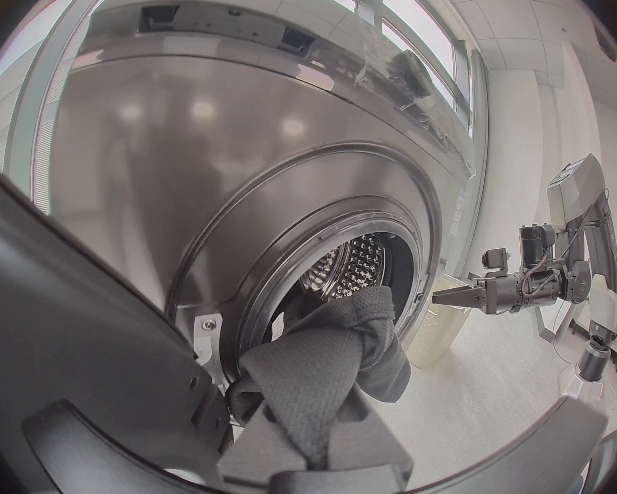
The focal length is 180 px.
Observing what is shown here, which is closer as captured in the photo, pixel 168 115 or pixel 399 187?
pixel 168 115

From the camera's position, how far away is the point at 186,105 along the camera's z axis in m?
0.078

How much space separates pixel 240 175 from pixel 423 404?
33.90 inches

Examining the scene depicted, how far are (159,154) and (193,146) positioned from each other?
0.77 inches

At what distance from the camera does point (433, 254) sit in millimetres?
311

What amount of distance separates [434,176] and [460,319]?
0.726 meters

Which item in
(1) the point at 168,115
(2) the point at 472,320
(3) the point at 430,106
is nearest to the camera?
(1) the point at 168,115

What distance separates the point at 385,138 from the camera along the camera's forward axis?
0.157 m

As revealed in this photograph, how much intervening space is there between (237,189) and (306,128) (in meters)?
0.065

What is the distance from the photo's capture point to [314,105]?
4.50 inches

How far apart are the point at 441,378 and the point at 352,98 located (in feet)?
3.256

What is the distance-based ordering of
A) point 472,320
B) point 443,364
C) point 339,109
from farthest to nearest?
1. point 472,320
2. point 443,364
3. point 339,109

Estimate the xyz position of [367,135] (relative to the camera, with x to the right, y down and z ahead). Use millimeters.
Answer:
(52, -100, 146)

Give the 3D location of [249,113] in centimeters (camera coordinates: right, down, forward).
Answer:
(-3.6, -8.2, 9.5)

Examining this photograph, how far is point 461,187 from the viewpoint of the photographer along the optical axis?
11.71 inches

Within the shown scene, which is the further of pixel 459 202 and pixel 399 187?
pixel 459 202

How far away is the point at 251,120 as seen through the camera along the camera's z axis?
97 millimetres

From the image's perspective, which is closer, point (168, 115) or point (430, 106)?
point (168, 115)

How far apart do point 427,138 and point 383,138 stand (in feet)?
0.281

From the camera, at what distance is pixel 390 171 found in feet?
0.587

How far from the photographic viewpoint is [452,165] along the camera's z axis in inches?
9.57

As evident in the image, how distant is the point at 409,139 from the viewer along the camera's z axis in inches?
6.82

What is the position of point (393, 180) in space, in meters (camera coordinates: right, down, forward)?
(0.094, -0.074, 0.187)
